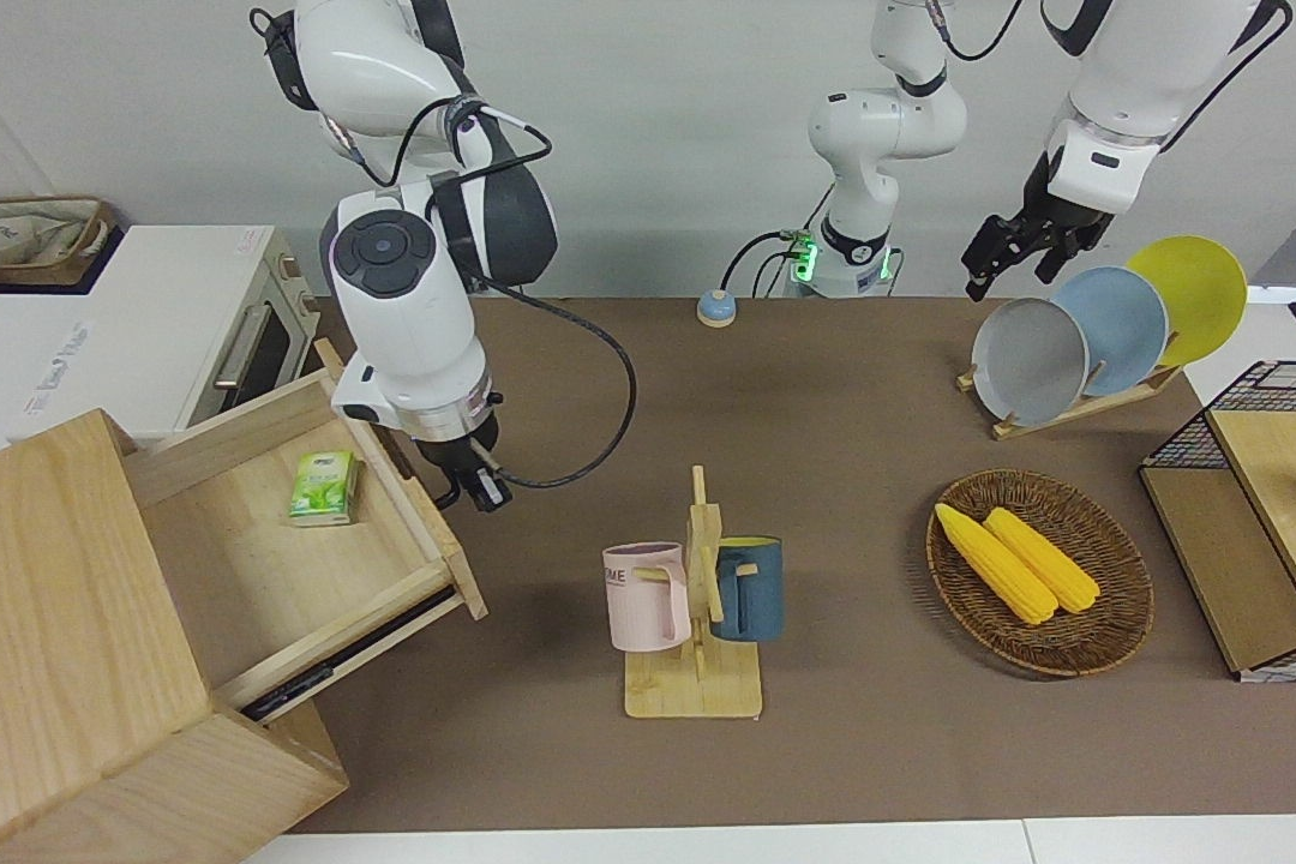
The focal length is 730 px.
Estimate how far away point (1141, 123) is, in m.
0.588
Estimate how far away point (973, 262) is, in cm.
74.1
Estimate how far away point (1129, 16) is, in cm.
55.3
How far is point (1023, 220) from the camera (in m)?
0.708
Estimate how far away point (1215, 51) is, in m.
0.539
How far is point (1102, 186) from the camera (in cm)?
59.8
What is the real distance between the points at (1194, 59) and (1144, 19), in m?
0.047
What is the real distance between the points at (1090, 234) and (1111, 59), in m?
0.221
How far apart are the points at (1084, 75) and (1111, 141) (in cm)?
6.2
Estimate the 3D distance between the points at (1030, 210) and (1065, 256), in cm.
11.1
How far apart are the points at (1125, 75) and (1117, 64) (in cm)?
1.0
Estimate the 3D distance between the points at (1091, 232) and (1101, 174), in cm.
17.3
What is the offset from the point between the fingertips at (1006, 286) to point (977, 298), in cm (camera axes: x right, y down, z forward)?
-4.2, 1.8, -2.4
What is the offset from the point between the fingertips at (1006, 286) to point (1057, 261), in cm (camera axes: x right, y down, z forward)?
4.6, -2.3, -1.9
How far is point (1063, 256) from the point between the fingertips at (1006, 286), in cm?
6.1
